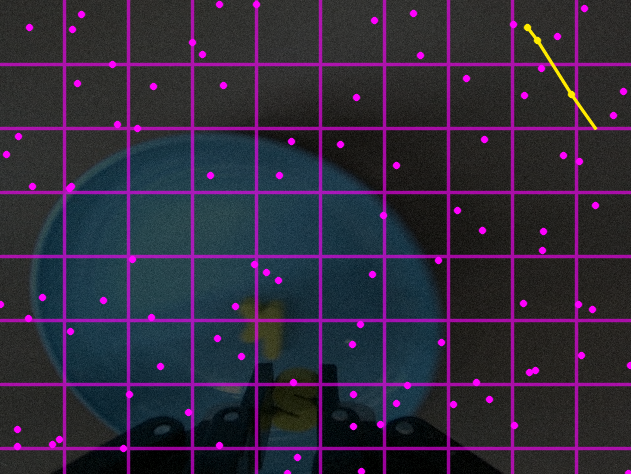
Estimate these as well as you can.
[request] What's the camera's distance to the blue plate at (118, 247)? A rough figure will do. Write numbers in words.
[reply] nineteen centimetres
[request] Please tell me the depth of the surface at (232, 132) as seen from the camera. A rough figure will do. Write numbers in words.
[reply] seventeen centimetres
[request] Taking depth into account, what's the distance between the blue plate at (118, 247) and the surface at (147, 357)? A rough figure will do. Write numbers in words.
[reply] seven centimetres
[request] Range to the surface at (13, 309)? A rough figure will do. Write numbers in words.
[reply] twenty-two centimetres
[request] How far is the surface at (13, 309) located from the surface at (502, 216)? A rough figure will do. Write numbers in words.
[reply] twenty-seven centimetres
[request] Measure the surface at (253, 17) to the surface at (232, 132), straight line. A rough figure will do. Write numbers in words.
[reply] five centimetres
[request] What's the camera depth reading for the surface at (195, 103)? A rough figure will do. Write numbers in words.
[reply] seventeen centimetres
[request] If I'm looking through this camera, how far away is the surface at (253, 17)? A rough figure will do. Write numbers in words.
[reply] fifteen centimetres
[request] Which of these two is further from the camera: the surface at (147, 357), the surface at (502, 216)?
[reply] the surface at (147, 357)
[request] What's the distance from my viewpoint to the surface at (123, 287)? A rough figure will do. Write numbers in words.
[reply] twenty centimetres
